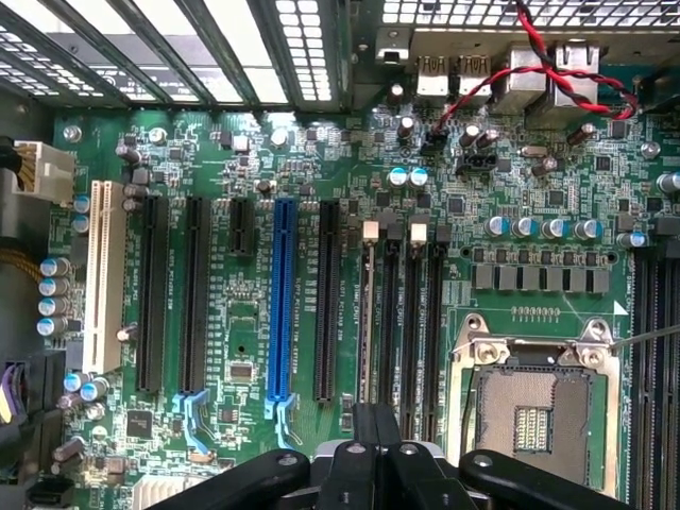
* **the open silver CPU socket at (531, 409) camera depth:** 190 mm
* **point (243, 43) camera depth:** 142 mm
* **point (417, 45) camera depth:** 169 mm
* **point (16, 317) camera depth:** 188 mm
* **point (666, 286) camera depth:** 184 mm
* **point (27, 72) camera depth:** 166 mm
